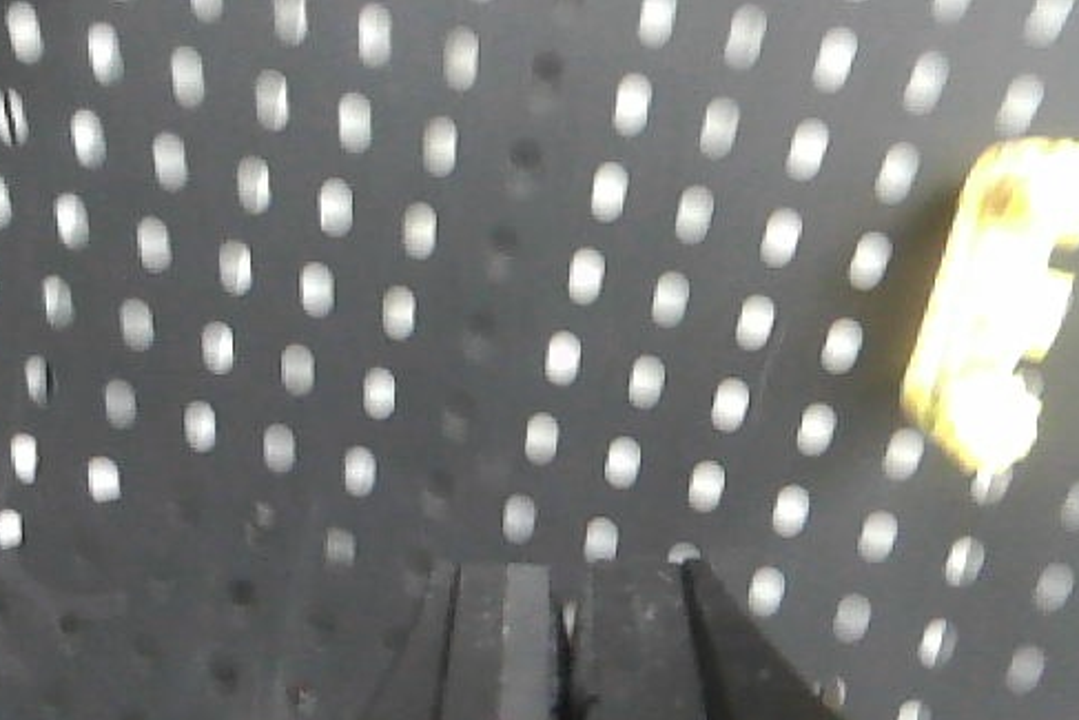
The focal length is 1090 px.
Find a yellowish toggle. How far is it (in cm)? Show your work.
Location: (1002, 309)
Endpoints: (949, 456), (1058, 137)
Size in pixels = √((1058 − 949)² + (456 − 137)²) = 337 px
True size ≈ 5.9 cm
Depth = focal length × true size ÷ size in pixels = 1090 × 5.9 ÷ 337 = 19.1 cm
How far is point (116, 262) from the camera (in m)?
0.210
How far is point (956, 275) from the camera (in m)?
0.192
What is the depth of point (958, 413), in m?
0.190
